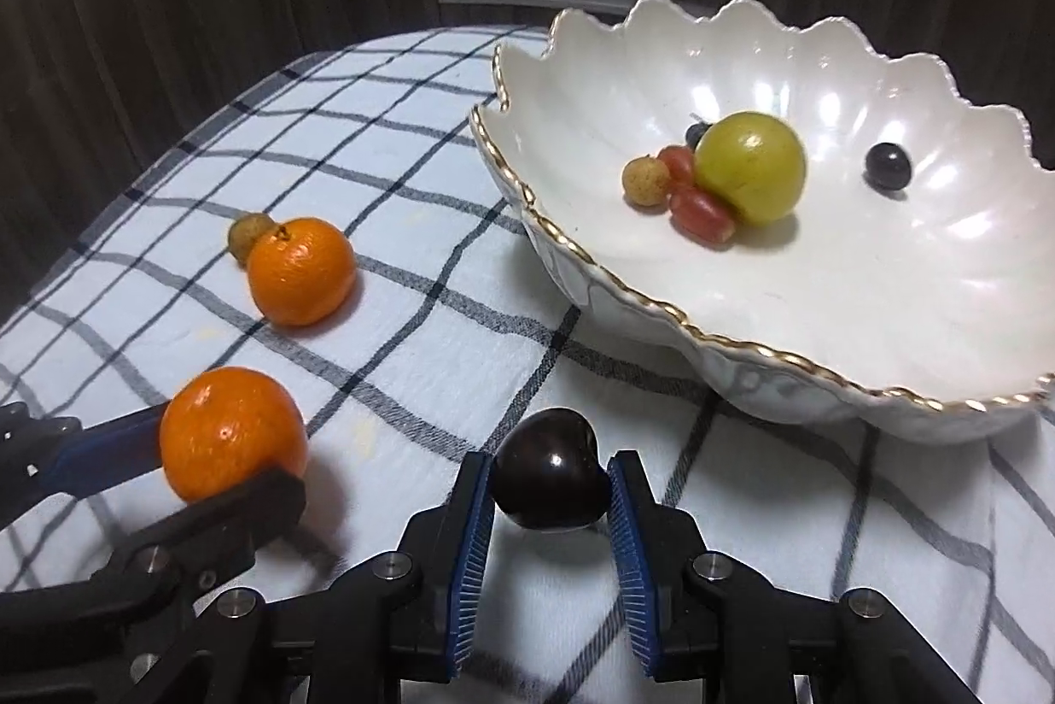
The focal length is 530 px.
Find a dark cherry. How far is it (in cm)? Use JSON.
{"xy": [549, 482], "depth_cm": 10.7}
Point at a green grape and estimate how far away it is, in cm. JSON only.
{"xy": [753, 161], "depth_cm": 18.6}
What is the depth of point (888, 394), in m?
0.100
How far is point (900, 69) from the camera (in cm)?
23.5
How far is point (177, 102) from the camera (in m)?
0.712
